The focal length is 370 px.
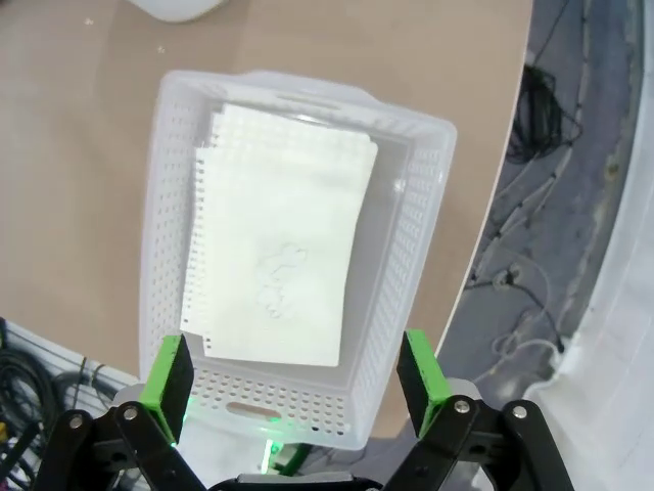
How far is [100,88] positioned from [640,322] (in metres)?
1.535

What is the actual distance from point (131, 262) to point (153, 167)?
14.5cm

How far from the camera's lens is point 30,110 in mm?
301

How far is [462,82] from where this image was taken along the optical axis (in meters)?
0.300

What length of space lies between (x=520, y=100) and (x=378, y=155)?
1103mm

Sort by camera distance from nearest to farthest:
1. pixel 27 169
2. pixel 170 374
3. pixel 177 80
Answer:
pixel 170 374 → pixel 177 80 → pixel 27 169

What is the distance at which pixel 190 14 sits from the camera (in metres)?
0.273

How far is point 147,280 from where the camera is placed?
10.63 inches

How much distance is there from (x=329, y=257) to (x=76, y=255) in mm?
279

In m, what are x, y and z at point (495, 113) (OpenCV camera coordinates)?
(0.157, -0.132, 0.307)

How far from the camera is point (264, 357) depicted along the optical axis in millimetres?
369

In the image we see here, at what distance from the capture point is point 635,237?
108.1 cm

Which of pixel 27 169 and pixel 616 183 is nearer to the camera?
pixel 27 169

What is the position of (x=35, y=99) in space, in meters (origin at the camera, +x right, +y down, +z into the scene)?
(-0.328, -0.173, 0.298)

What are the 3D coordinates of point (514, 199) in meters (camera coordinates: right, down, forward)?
(0.666, -0.191, 1.201)

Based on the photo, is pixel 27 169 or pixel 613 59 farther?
pixel 613 59

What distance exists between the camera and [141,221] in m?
0.336

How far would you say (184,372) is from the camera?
12.3cm

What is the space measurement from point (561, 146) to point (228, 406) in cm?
136.8

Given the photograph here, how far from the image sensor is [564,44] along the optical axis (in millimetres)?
1034

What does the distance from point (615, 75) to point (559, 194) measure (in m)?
0.610

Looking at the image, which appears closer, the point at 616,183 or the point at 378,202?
the point at 378,202

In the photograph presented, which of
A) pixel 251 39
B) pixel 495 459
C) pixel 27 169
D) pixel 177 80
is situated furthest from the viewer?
pixel 27 169
